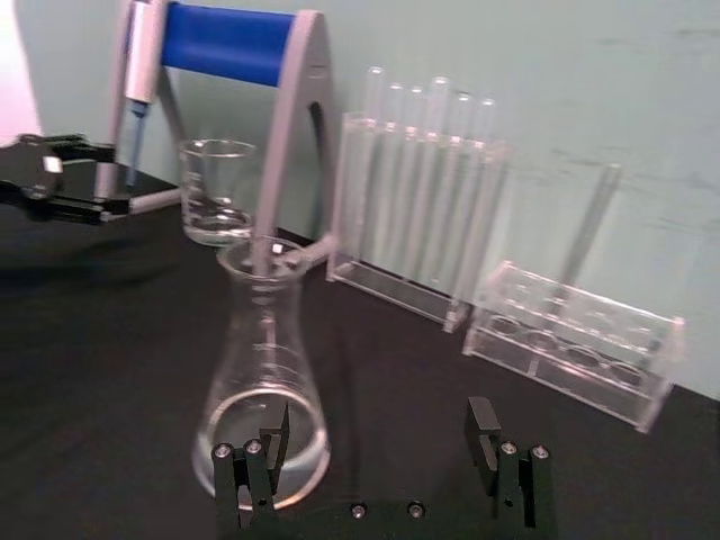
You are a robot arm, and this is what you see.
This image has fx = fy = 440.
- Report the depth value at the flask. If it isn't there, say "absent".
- Approximately 23.5 centimeters.
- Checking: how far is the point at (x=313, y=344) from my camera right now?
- Approximately 40.8 centimeters.
